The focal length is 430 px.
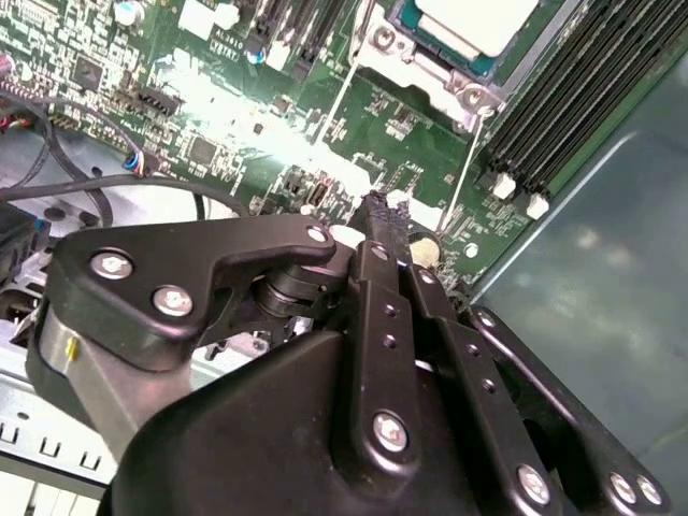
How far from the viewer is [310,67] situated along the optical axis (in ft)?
0.56

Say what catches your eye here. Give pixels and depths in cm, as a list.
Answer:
- cpu cover (415,68): 17.8 cm

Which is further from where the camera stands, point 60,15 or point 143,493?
point 60,15

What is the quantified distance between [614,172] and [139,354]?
0.664 ft

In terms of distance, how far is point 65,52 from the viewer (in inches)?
7.31

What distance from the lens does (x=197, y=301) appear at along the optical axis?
73 mm

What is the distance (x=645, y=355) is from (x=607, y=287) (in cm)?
3.3

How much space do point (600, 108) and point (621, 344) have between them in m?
0.11

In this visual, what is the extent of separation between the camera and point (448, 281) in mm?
243

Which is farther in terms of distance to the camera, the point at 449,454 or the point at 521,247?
the point at 521,247

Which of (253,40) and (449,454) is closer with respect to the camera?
(449,454)

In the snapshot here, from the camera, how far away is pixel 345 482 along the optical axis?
0.195 feet

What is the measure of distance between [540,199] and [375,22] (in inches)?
4.26

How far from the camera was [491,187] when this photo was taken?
201 mm

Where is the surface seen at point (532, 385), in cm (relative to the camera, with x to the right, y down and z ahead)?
(4.6, 3.1, 10.2)

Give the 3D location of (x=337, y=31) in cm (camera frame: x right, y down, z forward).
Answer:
(-0.2, -9.4, 17.8)

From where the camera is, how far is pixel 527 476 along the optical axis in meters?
0.07

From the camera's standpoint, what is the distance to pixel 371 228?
146mm
